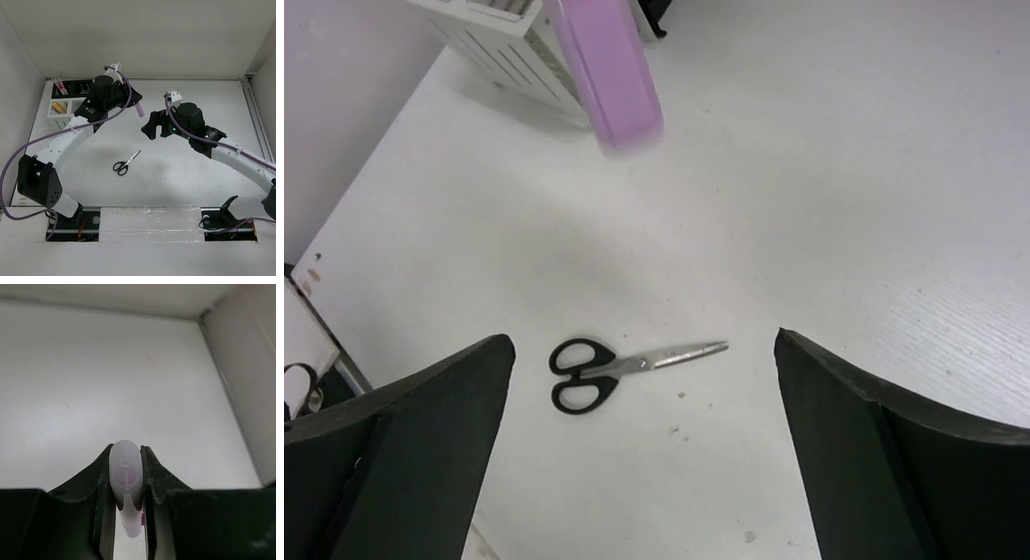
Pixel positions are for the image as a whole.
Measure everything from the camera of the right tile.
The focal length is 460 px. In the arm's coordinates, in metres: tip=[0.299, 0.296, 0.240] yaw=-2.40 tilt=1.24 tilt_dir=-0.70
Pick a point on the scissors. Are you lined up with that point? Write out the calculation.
Scissors: pixel (623, 367)
Going straight down, the gripper lands at: (762, 401)
Offset right in the image ≈ -0.112 m
Offset up in the image ≈ 0.031 m
Image right, in the arm's axes = (cos(yaw), sin(yaw)) = (cos(-2.40), sin(-2.40)) = (-0.737, -0.675)
Image up, in the arm's axes = (-sin(yaw), cos(yaw)) = (0.675, -0.737)
Move = offset right × image right + offset up × image up = -0.112 × (-0.737, -0.675) + 0.031 × (0.675, -0.737) = (0.103, 0.053) m
New position = tip + move = (0.299, 0.296) + (0.103, 0.053) = (0.402, 0.349) m
Length of the move = √(0.103² + 0.053²) = 0.116 m
Lined up (within 0.02 m)? 0.116 ≥ 0.02, so no
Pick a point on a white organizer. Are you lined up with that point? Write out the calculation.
White organizer: pixel (505, 47)
Going straight down, the gripper lands at: (762, 401)
Offset right in the image ≈ -0.167 m
Offset up in the image ≈ 0.285 m
Image right, in the arm's axes = (cos(yaw), sin(yaw)) = (cos(-2.40), sin(-2.40)) = (-0.737, -0.675)
Image up, in the arm's axes = (-sin(yaw), cos(yaw)) = (0.675, -0.737)
Move = offset right × image right + offset up × image up = -0.167 × (-0.737, -0.675) + 0.285 × (0.675, -0.737) = (0.315, -0.097) m
New position = tip + move = (0.299, 0.296) + (0.315, -0.097) = (0.614, 0.199) m
Length of the move = √(0.315² + (-0.097)²) = 0.330 m
Lined up (within 0.02 m)? 0.330 ≥ 0.02, so no
